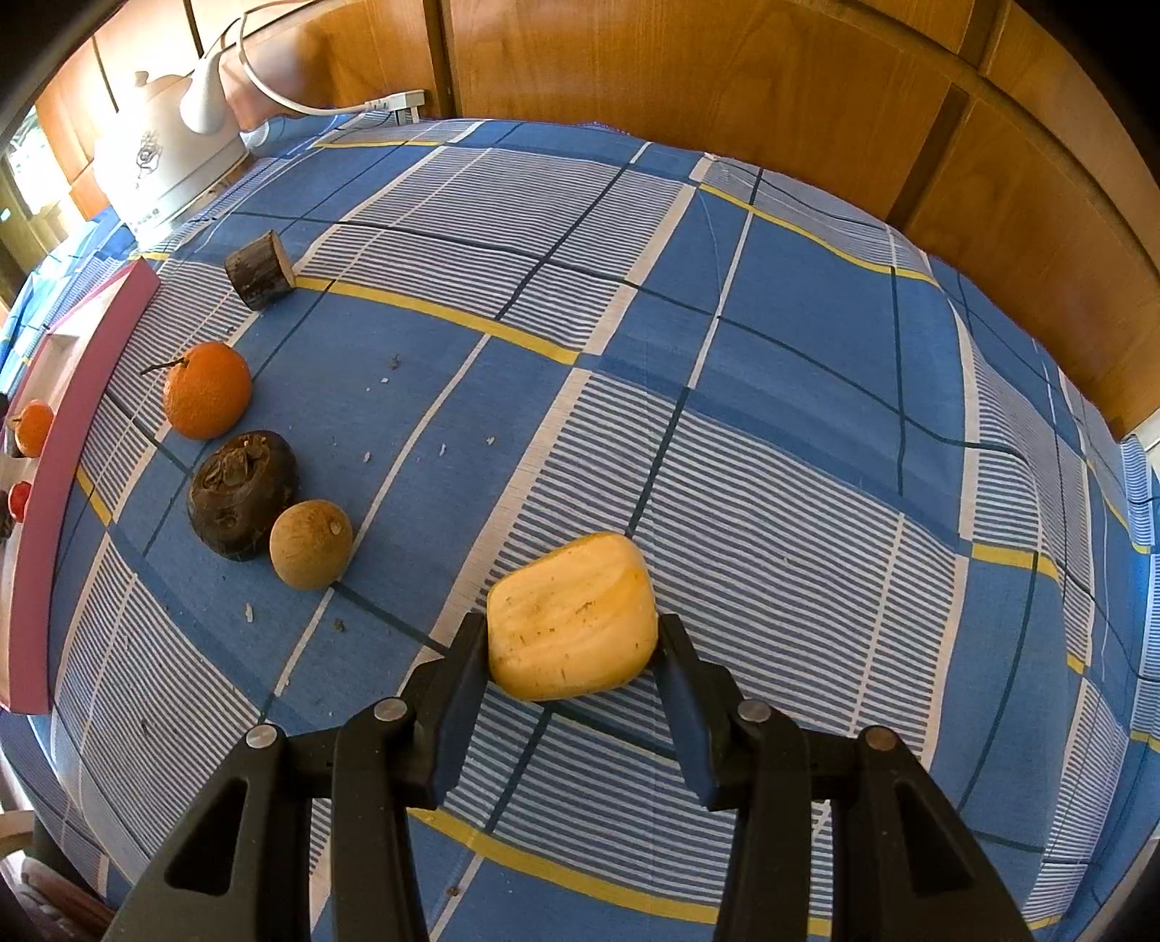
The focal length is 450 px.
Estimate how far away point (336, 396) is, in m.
0.151
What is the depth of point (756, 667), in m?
0.119
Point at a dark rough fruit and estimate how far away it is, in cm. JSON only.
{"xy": [247, 482], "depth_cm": 11.5}
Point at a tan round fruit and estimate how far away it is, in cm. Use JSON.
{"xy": [312, 538], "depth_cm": 11.1}
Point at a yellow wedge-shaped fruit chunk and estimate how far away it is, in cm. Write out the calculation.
Position in the image: (570, 619)
Edge pixels: (489, 636), (654, 599)
Size in pixels = √((654 - 489)² + (636 - 599)²) = 169 px
Real size ≈ 4.1 cm
Distance = focal length × real size / size in pixels = 450 × 4.1 / 169 = 10.9 cm
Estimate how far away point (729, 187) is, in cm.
20.7
